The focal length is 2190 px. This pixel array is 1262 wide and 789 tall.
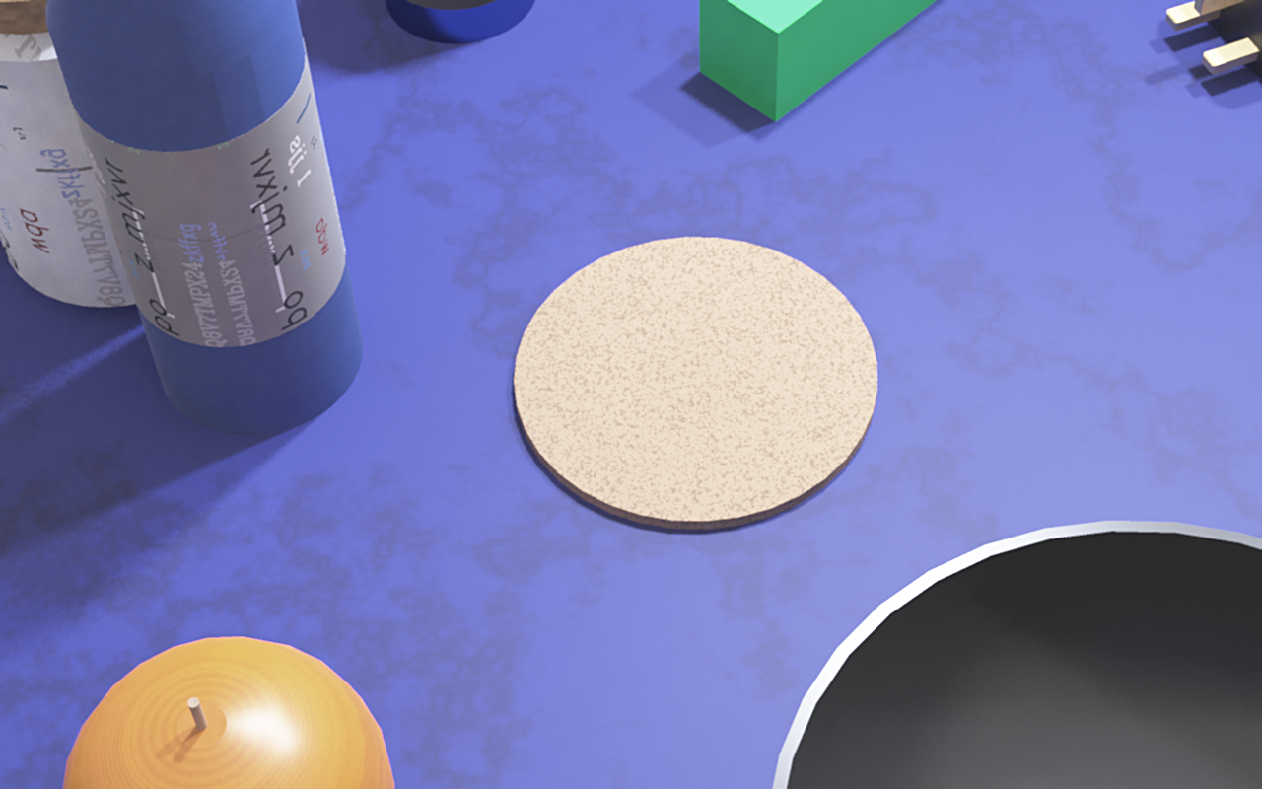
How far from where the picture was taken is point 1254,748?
0.538 meters

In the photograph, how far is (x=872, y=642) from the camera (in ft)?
1.686

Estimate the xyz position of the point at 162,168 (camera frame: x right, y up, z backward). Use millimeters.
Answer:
(-116, 56, -540)

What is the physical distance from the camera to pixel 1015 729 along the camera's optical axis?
543mm

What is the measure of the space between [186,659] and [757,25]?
28.1 cm

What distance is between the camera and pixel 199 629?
1.923 ft

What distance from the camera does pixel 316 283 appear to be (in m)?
0.594

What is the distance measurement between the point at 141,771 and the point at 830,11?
1.088 feet

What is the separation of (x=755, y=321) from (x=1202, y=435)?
0.429 ft

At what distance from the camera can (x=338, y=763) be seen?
49.3 centimetres

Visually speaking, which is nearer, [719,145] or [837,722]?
[837,722]

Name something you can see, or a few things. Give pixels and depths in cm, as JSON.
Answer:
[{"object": "coaster", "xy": [696, 383], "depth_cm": 62.7}]

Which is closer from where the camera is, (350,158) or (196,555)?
(196,555)

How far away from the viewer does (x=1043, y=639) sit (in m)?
0.541

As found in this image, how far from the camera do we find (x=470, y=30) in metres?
0.720

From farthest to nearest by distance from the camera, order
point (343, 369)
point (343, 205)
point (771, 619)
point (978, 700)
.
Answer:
point (343, 205)
point (343, 369)
point (771, 619)
point (978, 700)

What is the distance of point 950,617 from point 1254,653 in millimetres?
76

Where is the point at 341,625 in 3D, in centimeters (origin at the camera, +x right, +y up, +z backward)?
(-7.7, -6.2, -58.5)
